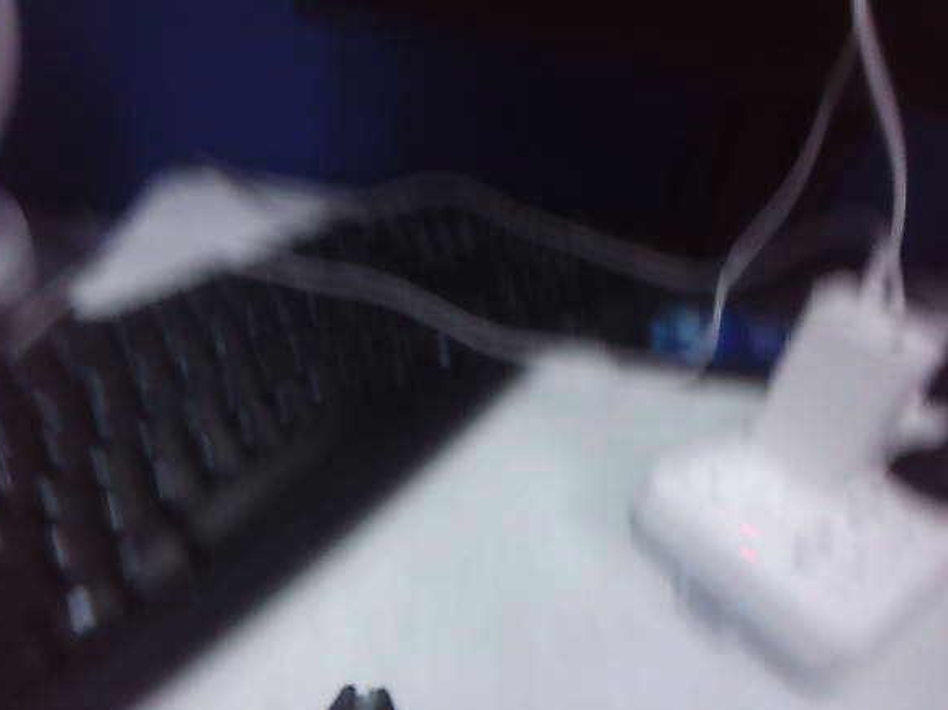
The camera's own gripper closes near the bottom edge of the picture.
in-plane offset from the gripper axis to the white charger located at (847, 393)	right 161 mm, down 56 mm
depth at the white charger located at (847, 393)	280 mm
